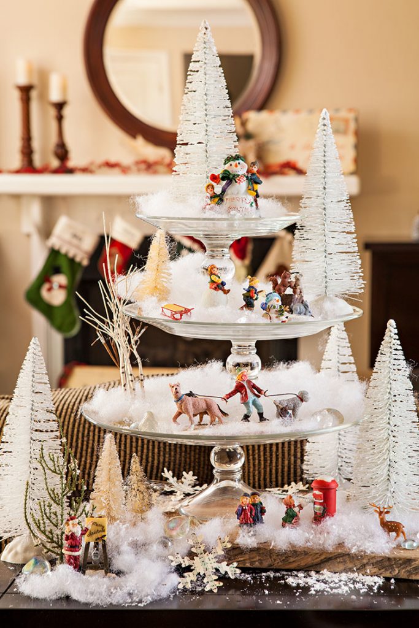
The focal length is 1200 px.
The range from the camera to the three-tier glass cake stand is 1.62 m.
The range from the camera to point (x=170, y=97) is 3.91 m.
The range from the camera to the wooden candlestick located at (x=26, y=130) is 3.85 m.
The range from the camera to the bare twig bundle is 1.61 m.
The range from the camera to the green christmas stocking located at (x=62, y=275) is 3.90 m.
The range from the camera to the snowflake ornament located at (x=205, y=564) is 1.49 m.
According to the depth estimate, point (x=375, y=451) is 1.60 m from the camera.
